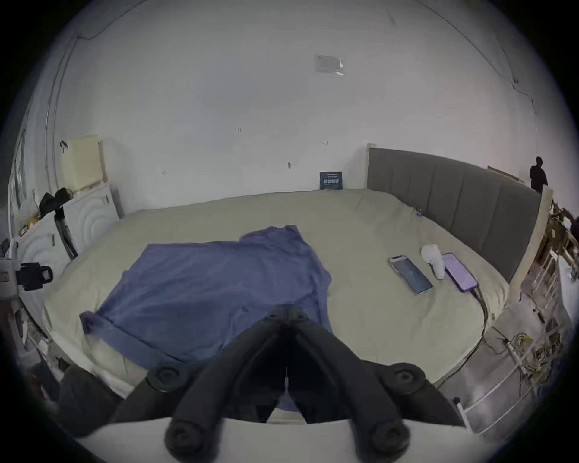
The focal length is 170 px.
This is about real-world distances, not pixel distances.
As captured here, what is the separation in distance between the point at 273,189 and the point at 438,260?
3.569 feet

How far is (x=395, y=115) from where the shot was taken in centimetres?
101.9

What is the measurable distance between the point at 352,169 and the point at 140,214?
1692 millimetres

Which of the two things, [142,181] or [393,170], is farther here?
[142,181]

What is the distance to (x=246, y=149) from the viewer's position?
1.074 meters

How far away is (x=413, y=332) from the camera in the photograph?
245mm

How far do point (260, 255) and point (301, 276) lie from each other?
0.448ft

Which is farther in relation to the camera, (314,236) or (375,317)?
(314,236)

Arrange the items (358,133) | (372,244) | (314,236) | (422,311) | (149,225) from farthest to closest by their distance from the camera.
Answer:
(358,133), (149,225), (314,236), (372,244), (422,311)

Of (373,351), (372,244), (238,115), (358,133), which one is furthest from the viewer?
(358,133)

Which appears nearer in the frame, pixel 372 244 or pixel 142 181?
pixel 372 244

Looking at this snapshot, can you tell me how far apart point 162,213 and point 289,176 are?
952mm

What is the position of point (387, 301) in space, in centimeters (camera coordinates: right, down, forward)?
(22.1, 15.6, 32.5)

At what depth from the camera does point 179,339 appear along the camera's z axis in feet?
0.819

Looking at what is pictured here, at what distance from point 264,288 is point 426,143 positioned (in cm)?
181.2

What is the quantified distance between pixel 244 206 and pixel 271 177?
37.2 cm

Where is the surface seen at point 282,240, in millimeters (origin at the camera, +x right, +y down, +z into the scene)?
(-23, 26, 516)

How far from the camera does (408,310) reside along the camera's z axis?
0.955 feet

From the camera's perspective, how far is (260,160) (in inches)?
44.18

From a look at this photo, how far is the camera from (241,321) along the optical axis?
0.307m

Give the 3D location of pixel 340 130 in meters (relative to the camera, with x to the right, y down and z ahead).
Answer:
(0.368, -0.739, 1.071)

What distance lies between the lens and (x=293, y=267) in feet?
1.460

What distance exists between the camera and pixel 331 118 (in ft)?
3.382
